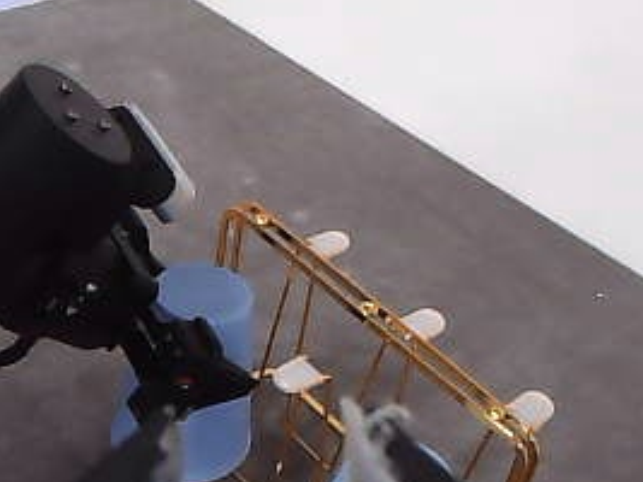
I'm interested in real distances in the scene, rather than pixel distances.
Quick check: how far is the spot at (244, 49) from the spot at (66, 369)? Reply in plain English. Straight-line distance, the spot at (244, 49) to the spot at (66, 369): 503 millimeters.
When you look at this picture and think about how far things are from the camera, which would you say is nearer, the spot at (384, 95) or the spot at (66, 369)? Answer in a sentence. In the depth comparison of the spot at (384, 95) and the spot at (66, 369), the closer one is the spot at (66, 369).
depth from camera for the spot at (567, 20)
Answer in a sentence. Relative to the camera, the spot at (567, 20) sits at a depth of 911 millimeters.
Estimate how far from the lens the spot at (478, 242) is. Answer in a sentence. The distance between the lens and the spot at (478, 242) is 937 millimeters.
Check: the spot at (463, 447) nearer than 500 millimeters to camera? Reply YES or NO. NO
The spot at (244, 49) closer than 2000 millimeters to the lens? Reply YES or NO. YES
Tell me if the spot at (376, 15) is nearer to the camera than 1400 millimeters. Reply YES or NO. YES
